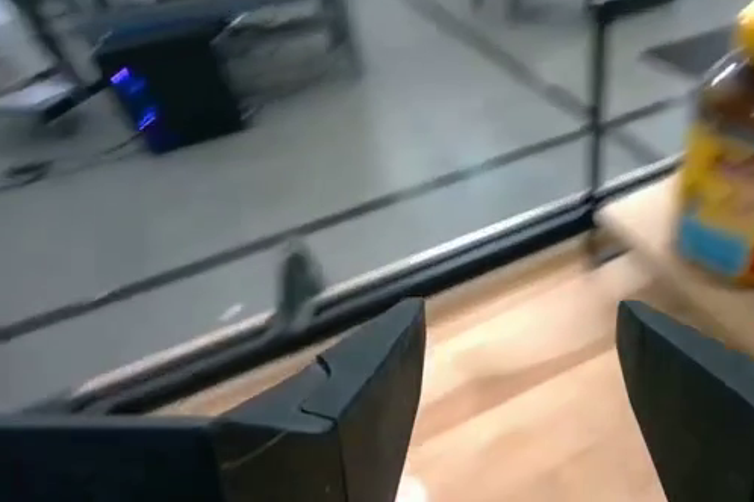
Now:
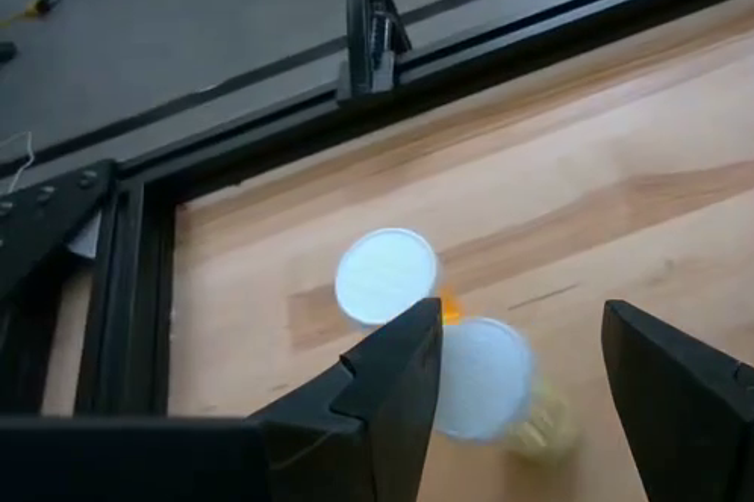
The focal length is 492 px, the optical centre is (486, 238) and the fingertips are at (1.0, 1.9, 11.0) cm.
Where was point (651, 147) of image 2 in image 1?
[487, 356]
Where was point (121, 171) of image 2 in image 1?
[79, 404]
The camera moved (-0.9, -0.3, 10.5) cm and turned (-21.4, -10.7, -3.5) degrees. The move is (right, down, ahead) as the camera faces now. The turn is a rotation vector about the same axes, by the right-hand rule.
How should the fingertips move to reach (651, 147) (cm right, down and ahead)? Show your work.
Same point in image 1: (487, 356)
Lens distortion: small
With the camera's turn undone = (487, 356) rotated by (21.4, 10.7, 3.5) degrees = (579, 172)
Disparity in x = 579 - 651 = -72 px
Pixels from centre = 579 - 486 = 93 px
Depth = (focal length * move right - pixels from centre * move ahead) / disparity = (492 * (-0.9) - 93 * 10.5) / (-72) = (-442.8 - 976.5) / (-72) = -1419.3 / (-72) = 19.7 cm
Right of the camera = (x - centre x) * depth / focal length = (651 - 486) * 19.7 / 492 = 6.6 cm
Down from the camera = (y - centre y) * depth / focal length = (147 - 238) * 19.7 / 492 = -3.6 cm
Offset = (right, down, depth) - fingertips = (6.6, -3.6, 19.7) - (1.0, 1.9, 11.0) = (5.6, -5.5, 8.7) cm
If I closed now, would that point be between the fingertips? no
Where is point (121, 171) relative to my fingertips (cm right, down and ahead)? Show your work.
Same point in image 1: (79, 404)
Lens distortion: small
With the camera's turn undone = (79, 404) rotated by (21.4, 10.7, 3.5) degrees = (224, 188)
Disparity in x = 224 - 121 = 103 px
Pixels from centre = 224 - 486 = -262 px
Depth = (focal length * move right - pixels from centre * move ahead) / disparity = (492 * (-0.9) - (-262) * 10.5) / 103 = (-442.8 - (-2751)) / 103 = 2308.2 / 103 = 22.4 cm
Right of the camera: about -16.8 cm
Down from the camera: about -3.1 cm
Offset = (right, down, depth) - fingertips = (-16.8, -3.1, 22.4) - (1.0, 1.9, 11.0) = (-17.8, -5.0, 11.4) cm
If I closed now, would that point be between the fingertips? no
